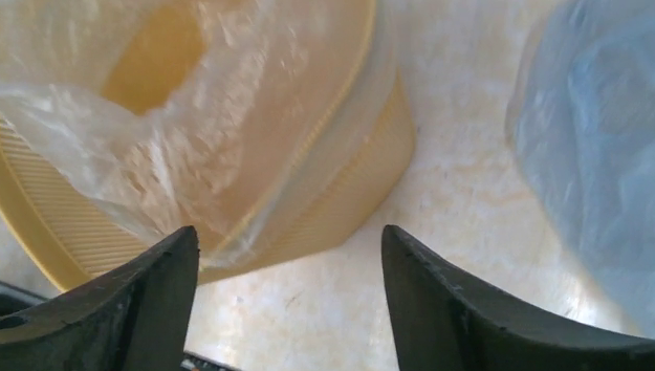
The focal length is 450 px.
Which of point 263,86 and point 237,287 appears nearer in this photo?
point 263,86

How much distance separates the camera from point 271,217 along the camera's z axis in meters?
0.206

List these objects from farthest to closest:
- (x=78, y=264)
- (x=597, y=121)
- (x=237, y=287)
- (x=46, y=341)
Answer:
(x=237, y=287)
(x=597, y=121)
(x=78, y=264)
(x=46, y=341)

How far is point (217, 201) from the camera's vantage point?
19.4 centimetres

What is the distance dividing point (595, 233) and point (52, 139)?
15.90 inches

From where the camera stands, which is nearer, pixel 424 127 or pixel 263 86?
pixel 263 86

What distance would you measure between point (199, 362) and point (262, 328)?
3.69 inches

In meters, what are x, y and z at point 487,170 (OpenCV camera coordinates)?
(0.160, -0.015, 0.462)

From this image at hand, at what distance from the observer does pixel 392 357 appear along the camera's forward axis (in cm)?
47.1

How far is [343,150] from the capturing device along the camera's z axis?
0.723 feet

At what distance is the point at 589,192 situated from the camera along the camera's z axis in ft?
1.320

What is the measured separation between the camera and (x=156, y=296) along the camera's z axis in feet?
0.332

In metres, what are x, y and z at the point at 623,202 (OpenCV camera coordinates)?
(0.230, 0.013, 0.364)

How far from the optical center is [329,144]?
204 millimetres

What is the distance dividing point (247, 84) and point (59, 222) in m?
0.187

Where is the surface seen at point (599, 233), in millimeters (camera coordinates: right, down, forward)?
(226, 39, 388)

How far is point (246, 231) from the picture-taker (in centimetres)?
20.1

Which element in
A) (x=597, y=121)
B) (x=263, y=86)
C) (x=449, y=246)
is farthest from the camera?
(x=449, y=246)

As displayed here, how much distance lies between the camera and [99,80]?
34.4 cm

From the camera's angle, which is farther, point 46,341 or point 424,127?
point 424,127

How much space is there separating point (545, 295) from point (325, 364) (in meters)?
0.231

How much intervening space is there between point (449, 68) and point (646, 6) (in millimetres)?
182

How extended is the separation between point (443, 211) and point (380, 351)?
0.520 ft
